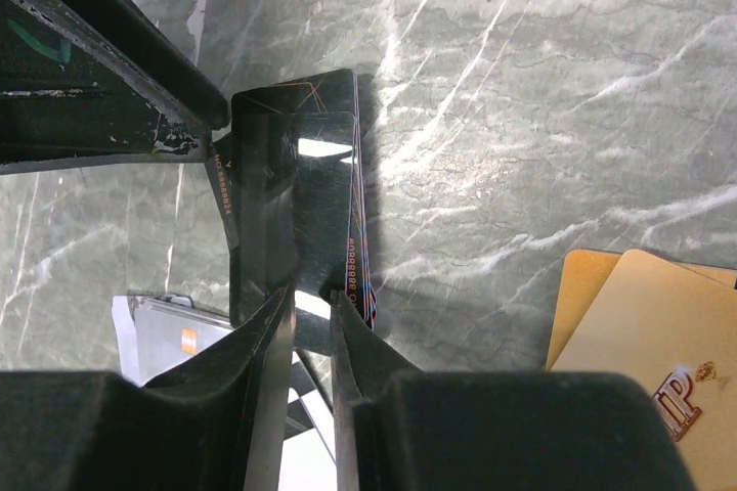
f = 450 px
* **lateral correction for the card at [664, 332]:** right
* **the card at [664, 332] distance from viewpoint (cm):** 10.7
